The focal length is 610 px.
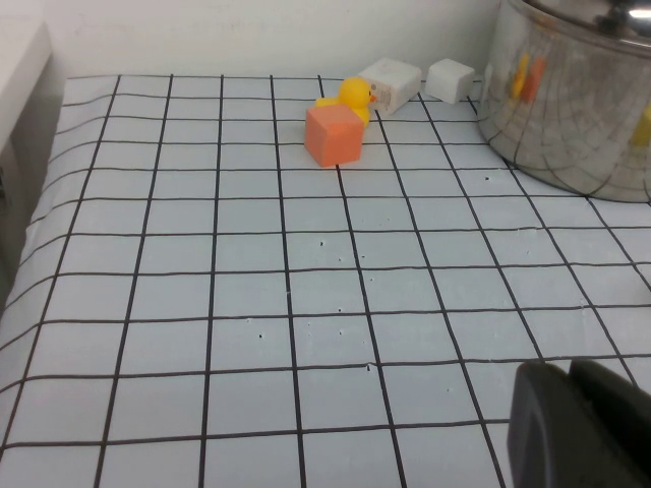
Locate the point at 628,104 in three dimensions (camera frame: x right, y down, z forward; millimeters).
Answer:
(231, -112, 468)

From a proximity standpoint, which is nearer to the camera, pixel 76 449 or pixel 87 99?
pixel 76 449

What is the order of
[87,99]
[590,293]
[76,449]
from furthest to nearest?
[87,99] > [590,293] > [76,449]

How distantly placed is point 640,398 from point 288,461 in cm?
24.9

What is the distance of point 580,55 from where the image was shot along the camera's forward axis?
0.46m

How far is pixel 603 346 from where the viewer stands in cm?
39.9

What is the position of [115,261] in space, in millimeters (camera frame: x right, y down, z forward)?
(-144, 7, 430)

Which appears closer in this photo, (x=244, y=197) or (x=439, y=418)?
(x=439, y=418)

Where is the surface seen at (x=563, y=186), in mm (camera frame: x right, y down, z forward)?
(210, -57, 539)

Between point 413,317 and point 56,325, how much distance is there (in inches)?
8.88

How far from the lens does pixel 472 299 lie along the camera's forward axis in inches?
16.74

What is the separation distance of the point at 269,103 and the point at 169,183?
17.4 cm

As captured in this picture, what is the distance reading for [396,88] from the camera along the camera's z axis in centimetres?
62.0

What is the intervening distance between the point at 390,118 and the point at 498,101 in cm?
11.7

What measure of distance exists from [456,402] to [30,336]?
257 millimetres

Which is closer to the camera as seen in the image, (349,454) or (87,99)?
(349,454)

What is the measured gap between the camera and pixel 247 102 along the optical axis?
63.4 cm

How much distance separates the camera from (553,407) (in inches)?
3.62

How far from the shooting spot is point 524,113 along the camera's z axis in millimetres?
528

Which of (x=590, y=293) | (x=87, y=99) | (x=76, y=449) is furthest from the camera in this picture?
(x=87, y=99)

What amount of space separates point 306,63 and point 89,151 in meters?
0.27

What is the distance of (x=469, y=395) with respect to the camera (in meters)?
0.36

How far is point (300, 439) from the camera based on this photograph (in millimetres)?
330
